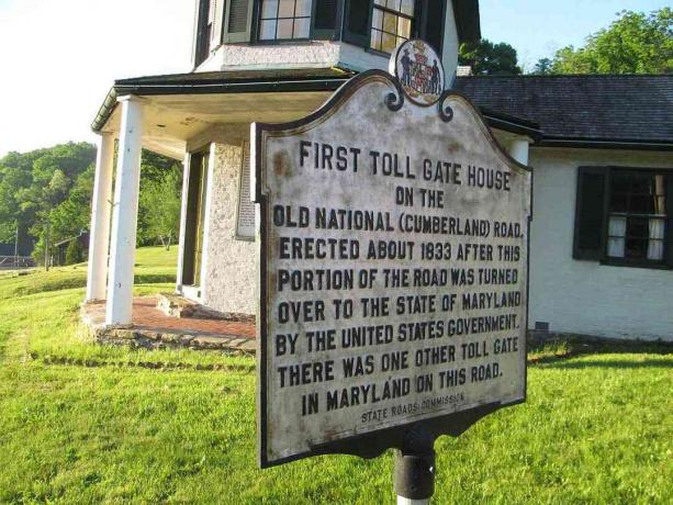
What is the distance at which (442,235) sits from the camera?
273 cm

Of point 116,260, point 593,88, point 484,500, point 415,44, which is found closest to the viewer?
point 415,44

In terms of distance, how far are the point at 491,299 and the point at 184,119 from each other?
8.53m

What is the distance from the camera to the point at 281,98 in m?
8.31

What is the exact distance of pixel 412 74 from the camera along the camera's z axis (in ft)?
8.68

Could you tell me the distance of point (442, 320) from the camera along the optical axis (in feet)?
8.94

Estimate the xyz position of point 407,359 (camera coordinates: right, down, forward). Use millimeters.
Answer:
(287, 431, 2584)

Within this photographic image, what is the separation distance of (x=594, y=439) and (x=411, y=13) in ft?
27.4

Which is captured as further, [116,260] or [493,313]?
[116,260]

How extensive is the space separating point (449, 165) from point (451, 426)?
1.14m

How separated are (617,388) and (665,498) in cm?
280

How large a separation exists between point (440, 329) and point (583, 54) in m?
48.9

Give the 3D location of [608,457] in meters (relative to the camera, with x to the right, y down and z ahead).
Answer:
(1.96, 1.47, 4.62)

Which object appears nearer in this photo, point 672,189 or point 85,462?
point 85,462

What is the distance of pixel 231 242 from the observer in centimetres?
1066

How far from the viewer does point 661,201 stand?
10969 mm

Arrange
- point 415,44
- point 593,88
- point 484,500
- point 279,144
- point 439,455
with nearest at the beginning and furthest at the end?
1. point 279,144
2. point 415,44
3. point 484,500
4. point 439,455
5. point 593,88

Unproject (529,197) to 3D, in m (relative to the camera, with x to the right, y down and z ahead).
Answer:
(0.96, -0.28, 3.20)

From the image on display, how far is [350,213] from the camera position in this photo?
2398mm

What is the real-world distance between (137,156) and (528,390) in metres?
5.85

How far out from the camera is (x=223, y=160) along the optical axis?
1078 cm

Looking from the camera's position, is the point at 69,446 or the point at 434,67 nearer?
the point at 434,67

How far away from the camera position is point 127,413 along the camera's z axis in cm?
546
